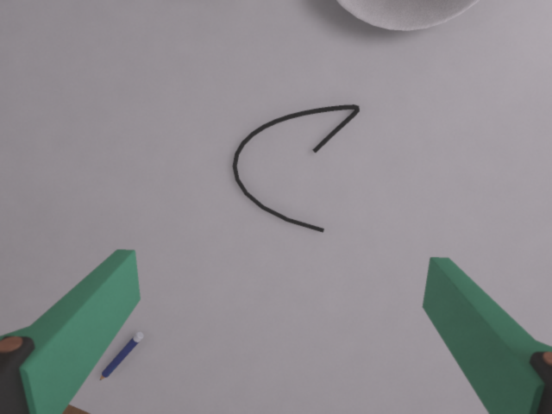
distance camera the pen seen at (122, 354)
Answer in cm. -> 43.1 cm
How far back from the lens is the point at (400, 54) in cm? -> 32.6 cm
Tell me how far it is between the point at (384, 99) and the point at (241, 97). Answer in cm. -> 12.9 cm
Compute the depth of the point at (301, 187) in camera coordinates. Answer in cm. -> 36.8 cm
The point at (80, 1) and the point at (418, 284): which of them is farther from the lens? -> The point at (418, 284)
Depth reading at the point at (241, 97) in cm? -> 34.5 cm
What distance separates the point at (384, 99) from the camera in cm? -> 33.8 cm
